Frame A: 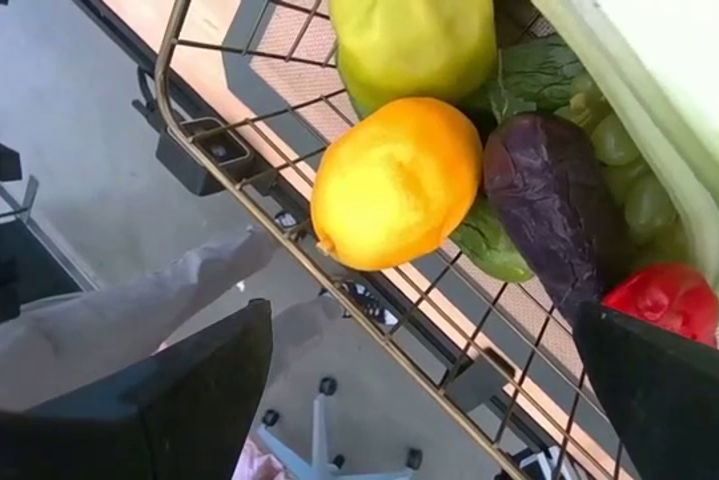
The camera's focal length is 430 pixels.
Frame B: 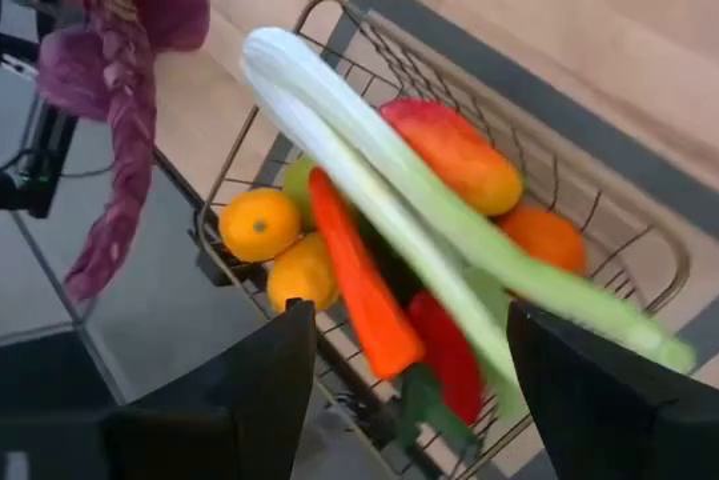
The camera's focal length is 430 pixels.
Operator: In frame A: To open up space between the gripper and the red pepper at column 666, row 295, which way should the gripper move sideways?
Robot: Left
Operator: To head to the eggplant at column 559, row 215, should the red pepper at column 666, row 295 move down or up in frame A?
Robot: Up
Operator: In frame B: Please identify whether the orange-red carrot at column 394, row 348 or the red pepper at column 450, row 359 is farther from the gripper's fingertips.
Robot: The red pepper
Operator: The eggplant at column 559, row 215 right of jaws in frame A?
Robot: Yep
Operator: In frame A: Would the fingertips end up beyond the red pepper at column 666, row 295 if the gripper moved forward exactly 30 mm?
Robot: Yep
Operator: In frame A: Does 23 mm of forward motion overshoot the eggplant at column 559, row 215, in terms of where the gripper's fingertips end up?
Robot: Nope
